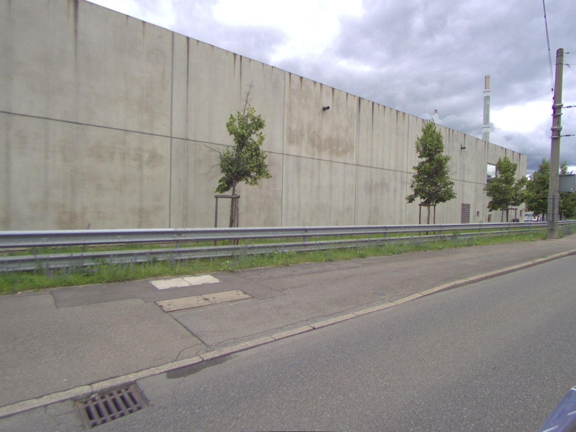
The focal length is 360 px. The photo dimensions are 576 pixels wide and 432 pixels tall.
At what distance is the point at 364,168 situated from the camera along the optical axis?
19985 mm

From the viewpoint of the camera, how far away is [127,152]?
39.3 ft

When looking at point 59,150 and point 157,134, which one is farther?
point 157,134

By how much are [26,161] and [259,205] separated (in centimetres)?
814

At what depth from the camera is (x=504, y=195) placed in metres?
24.5

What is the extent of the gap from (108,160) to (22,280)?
616cm

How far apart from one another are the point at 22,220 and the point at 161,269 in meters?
5.67

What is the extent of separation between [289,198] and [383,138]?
8.06 m

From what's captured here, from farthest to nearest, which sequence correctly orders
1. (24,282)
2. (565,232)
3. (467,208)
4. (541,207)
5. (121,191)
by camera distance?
(541,207) > (467,208) > (565,232) > (121,191) > (24,282)

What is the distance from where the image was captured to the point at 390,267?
9.19 metres

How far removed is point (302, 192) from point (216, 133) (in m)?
5.02

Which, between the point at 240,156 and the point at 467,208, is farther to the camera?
the point at 467,208

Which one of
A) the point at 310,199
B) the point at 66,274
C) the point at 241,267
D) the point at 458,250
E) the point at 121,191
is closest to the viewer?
the point at 66,274

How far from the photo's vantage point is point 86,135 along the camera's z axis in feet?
36.7

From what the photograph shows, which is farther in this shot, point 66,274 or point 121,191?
point 121,191

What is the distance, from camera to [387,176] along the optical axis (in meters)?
21.4

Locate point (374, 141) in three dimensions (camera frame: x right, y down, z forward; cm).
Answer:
(504, -415, 2053)

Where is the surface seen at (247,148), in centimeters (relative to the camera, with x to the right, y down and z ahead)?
(-129, -206, 1132)

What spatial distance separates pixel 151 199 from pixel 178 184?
1.09 m

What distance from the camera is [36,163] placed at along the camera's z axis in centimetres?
1041

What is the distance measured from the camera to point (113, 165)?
38.5 ft

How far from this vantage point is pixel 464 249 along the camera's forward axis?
13423 millimetres

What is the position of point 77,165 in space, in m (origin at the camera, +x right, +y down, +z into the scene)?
(-6.44, -1.49, 11.08)
